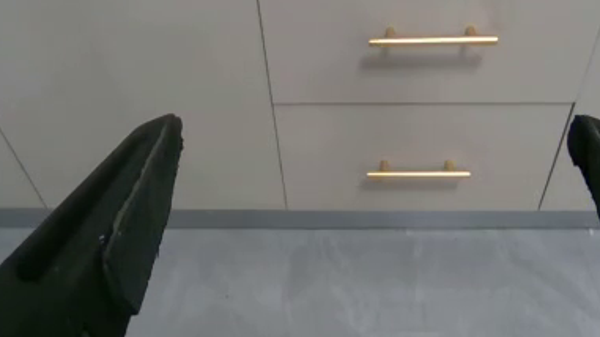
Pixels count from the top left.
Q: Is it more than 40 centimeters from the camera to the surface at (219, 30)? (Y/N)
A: Y
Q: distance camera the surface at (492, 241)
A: About 83.9 centimeters
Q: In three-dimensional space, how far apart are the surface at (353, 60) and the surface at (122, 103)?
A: About 30.7 centimeters
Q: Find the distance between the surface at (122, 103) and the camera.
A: About 68.5 centimeters
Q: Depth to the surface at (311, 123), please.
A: About 67.8 centimeters
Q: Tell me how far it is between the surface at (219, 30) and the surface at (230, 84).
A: About 7.5 centimeters
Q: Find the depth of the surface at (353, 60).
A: About 60.5 centimeters
